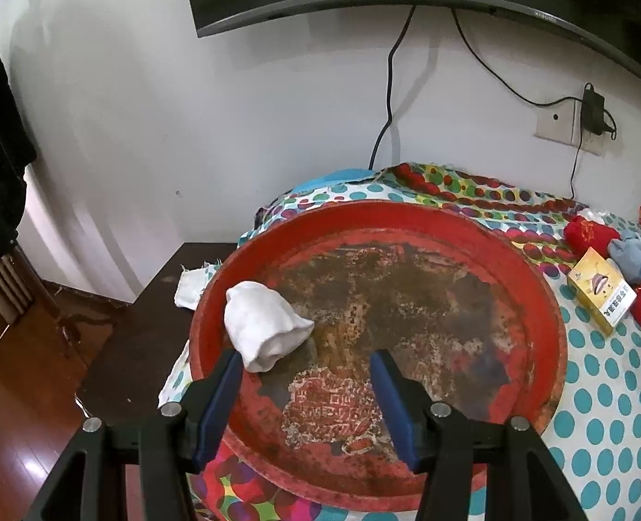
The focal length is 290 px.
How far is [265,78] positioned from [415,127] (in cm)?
26.5

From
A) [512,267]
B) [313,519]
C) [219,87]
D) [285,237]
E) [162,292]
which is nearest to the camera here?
[313,519]

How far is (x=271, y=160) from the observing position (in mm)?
512

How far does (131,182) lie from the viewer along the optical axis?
62.5cm

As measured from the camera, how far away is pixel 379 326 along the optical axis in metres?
0.24

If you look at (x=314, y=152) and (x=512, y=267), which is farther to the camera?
(x=314, y=152)

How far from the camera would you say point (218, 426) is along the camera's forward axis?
0.08m

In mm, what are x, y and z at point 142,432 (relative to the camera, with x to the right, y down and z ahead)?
(-48, 46, 55)

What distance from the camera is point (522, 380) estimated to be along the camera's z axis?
175mm

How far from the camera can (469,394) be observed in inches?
7.00

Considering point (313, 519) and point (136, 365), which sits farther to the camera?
point (136, 365)

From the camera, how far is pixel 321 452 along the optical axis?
0.16 m

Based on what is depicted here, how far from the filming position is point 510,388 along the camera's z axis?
0.566 feet

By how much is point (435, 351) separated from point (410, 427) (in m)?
0.17

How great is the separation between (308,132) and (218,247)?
1.153 feet

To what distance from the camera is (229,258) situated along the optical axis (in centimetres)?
28.5

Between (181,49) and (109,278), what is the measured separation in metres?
1.03

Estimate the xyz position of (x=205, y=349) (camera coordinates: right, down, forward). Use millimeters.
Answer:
(-92, 71, 207)

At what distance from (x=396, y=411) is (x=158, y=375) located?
0.44 m

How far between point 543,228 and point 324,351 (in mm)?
370

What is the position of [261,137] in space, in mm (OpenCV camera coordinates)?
(-108, -231, 486)

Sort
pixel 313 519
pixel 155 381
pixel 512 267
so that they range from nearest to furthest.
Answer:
pixel 313 519
pixel 512 267
pixel 155 381

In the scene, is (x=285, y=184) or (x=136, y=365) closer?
(x=136, y=365)
